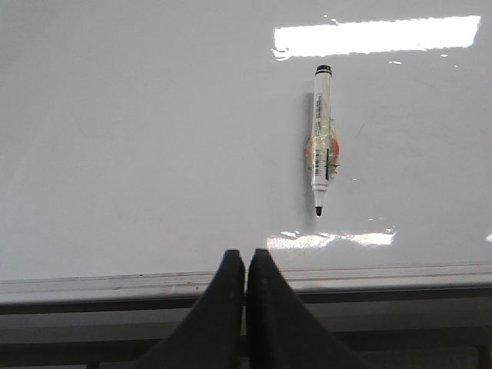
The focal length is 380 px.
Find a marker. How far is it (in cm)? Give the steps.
Position in the image: (321, 109)
Endpoints: (320, 65), (320, 214)
Apparent span = 214 - 65 = 149 px
Real span ≈ 13.5 cm
Depth = focal length × real span / apparent span = 380 × 13.5 / 149 = 34.4 cm
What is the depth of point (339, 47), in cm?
38.3
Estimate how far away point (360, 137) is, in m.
0.359
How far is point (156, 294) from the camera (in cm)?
32.2
